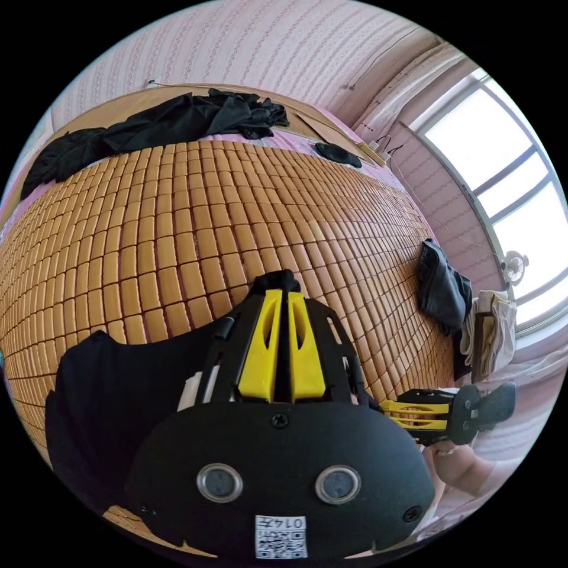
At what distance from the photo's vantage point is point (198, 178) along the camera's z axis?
0.211 meters

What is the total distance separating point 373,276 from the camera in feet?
0.991

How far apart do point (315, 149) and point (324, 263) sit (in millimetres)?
437

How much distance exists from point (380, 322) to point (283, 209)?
25.9 centimetres

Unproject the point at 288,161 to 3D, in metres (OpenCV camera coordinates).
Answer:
(0.005, -0.303, 0.325)

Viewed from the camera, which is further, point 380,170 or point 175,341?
point 380,170

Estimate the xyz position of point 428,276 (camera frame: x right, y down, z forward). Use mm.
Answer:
(378, -36, 346)

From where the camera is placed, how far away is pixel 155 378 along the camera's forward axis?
0.391ft

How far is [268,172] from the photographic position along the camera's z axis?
28.0cm

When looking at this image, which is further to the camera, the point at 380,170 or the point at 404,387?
the point at 380,170

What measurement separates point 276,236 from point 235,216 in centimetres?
6.5

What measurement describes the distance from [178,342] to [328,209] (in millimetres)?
337

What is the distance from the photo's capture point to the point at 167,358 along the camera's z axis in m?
0.132

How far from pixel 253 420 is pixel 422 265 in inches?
20.48

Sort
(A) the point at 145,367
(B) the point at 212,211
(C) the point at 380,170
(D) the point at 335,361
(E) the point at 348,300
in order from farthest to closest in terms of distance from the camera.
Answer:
(C) the point at 380,170 → (E) the point at 348,300 → (B) the point at 212,211 → (A) the point at 145,367 → (D) the point at 335,361

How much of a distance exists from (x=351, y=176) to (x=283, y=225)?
1.284 feet

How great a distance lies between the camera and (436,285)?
1.094 ft

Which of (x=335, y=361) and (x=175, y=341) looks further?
(x=175, y=341)

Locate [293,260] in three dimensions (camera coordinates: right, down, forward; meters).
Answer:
(0.010, -0.041, 0.232)

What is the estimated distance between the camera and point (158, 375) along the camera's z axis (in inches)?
4.78

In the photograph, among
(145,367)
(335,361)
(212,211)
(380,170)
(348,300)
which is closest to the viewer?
(335,361)

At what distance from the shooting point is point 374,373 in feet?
0.764

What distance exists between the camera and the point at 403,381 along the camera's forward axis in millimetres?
254
